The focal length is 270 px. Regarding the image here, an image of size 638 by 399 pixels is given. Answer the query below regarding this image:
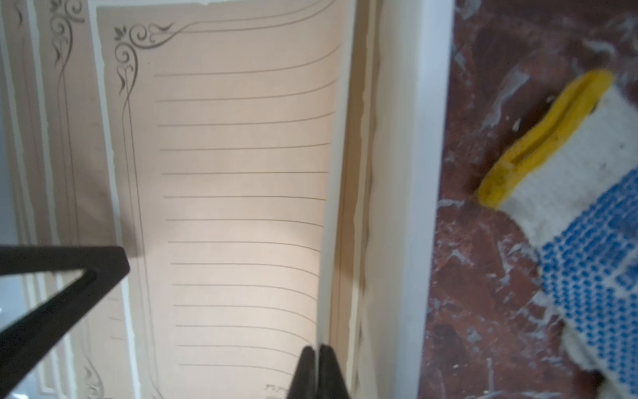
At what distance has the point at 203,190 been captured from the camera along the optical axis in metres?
0.147

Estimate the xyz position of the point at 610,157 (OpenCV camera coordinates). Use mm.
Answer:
(137, -18, 127)

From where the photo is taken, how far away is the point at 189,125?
14.2 centimetres

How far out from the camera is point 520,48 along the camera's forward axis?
13.4 centimetres

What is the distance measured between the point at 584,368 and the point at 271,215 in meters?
0.186

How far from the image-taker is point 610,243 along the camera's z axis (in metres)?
0.130

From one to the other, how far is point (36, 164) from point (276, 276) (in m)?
0.148

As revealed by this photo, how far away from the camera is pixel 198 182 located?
146 mm

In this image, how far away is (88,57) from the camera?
0.140 metres

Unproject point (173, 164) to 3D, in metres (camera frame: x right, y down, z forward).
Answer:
(-0.080, -0.018, 0.146)

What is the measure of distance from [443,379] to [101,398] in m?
0.216

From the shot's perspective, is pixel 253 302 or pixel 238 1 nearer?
pixel 238 1

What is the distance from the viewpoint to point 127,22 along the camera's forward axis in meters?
0.137

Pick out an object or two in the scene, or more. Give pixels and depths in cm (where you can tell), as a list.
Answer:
- blue-dotted work glove (600, 212): 13.1 cm
- top sheet (241, 212): 14.7 cm
- box wall (417, 212)

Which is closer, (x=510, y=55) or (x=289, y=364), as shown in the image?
(x=510, y=55)

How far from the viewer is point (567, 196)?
0.431ft

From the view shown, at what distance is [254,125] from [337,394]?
0.117 metres
